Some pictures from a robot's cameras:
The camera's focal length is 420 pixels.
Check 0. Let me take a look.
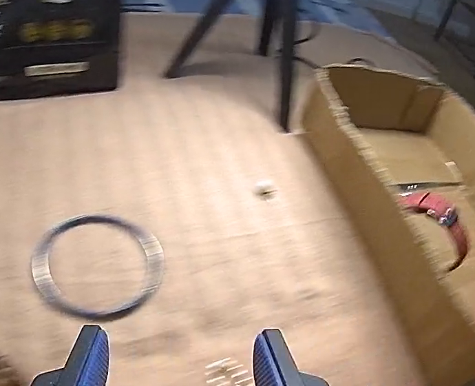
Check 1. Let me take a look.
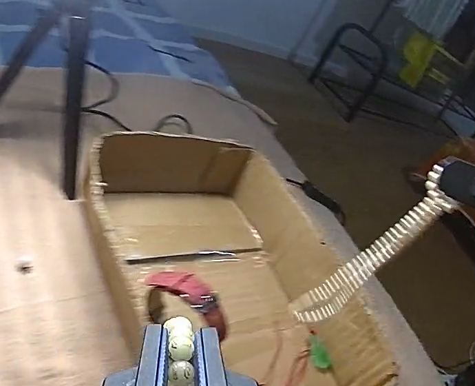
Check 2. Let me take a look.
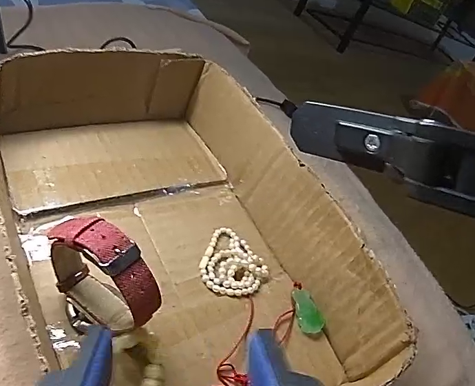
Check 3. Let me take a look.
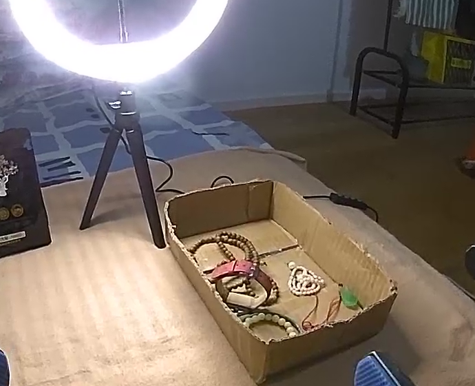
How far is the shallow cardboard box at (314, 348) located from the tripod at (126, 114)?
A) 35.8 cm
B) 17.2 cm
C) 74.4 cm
A
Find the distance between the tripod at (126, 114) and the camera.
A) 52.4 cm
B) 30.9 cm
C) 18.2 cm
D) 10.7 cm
A
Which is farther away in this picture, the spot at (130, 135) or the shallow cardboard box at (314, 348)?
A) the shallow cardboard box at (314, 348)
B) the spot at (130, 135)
B
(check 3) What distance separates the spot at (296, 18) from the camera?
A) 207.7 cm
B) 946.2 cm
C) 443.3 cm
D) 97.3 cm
A
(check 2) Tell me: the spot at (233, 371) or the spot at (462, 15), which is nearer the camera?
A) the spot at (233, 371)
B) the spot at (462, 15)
A
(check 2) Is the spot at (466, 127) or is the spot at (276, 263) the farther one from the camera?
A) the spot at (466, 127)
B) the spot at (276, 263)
A
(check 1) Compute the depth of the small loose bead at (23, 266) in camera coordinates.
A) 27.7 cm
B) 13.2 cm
A
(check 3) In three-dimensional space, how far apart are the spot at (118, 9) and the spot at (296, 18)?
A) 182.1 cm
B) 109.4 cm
A
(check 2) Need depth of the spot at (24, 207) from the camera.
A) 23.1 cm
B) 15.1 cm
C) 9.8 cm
A
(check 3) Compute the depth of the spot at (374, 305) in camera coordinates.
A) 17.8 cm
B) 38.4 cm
B
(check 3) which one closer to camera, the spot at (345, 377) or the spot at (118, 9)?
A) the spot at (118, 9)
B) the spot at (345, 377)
B
